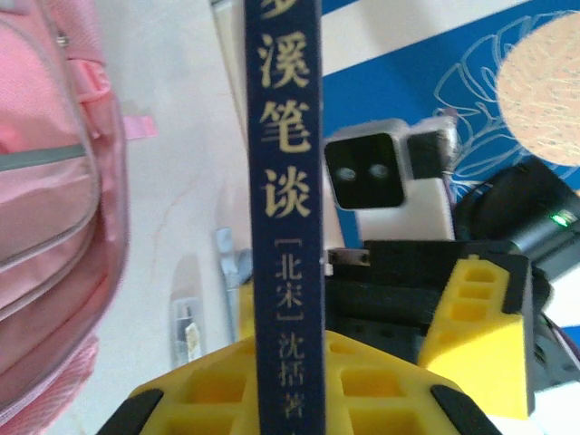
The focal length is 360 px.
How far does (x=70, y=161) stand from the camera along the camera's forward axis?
0.762ft

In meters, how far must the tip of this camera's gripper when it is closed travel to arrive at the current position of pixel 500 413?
0.070

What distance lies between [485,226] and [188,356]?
32.2 cm

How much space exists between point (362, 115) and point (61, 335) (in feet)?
1.915

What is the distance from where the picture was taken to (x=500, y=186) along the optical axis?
0.224 metres

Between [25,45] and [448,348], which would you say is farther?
[25,45]

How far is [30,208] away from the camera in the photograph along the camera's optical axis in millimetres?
204

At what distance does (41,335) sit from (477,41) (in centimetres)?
70.1

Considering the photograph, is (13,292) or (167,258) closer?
(13,292)

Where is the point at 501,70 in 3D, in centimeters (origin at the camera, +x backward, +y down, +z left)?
(-57.7, -24.0, -34.5)

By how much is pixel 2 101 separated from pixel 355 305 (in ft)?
0.826

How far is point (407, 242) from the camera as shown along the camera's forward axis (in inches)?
7.22

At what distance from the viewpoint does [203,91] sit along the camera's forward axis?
0.580 meters

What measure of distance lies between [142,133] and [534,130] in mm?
587

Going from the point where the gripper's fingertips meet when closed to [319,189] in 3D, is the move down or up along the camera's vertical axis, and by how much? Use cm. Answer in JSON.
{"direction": "up", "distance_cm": 3.9}

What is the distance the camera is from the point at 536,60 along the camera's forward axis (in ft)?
1.826

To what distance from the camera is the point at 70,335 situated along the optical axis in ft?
0.725

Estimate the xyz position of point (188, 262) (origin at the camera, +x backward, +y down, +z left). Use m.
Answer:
(-0.448, 0.057, 0.128)

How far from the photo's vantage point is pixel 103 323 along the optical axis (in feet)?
1.045

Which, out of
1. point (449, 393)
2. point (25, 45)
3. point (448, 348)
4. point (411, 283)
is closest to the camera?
point (449, 393)

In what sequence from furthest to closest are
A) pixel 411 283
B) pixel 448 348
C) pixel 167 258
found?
pixel 167 258 → pixel 411 283 → pixel 448 348

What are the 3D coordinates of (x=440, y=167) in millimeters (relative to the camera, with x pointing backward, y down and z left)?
(-170, -24, -72)

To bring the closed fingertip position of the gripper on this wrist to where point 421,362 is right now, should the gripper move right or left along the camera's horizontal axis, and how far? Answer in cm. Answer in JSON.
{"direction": "right", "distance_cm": 3.7}

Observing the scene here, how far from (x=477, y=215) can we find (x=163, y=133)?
1.254ft

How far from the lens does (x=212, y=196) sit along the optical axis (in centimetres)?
53.4

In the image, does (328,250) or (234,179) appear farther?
(234,179)

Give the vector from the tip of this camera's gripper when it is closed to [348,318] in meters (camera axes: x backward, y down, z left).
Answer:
(-0.110, 0.023, -0.032)
